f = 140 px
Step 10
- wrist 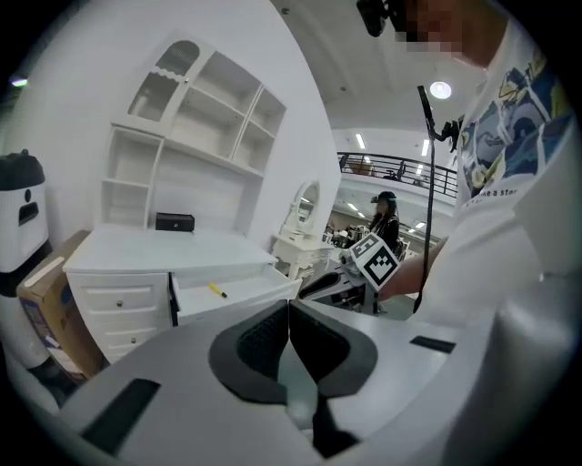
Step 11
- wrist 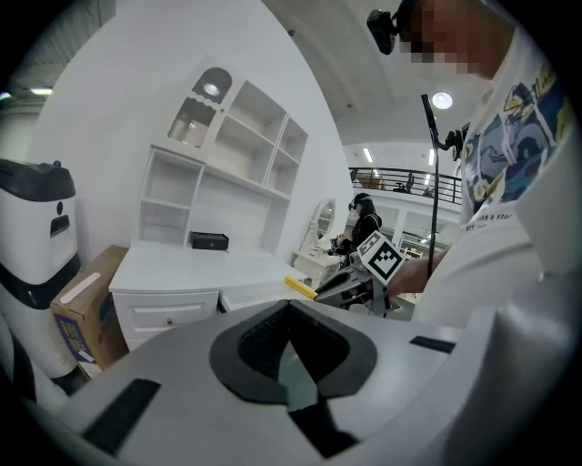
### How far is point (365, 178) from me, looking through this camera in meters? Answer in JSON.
{"value_m": 4.4}

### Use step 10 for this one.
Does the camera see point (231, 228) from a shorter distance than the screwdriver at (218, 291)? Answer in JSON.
{"value": false}

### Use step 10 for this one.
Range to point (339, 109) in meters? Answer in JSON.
{"value_m": 3.5}

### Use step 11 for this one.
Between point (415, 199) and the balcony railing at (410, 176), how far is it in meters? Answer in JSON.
{"value_m": 0.9}

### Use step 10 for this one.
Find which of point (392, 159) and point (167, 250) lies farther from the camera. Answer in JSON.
{"value": "point (392, 159)"}

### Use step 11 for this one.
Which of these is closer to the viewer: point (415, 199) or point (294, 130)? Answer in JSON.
{"value": "point (294, 130)"}

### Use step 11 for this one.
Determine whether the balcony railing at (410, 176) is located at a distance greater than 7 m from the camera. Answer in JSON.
{"value": false}

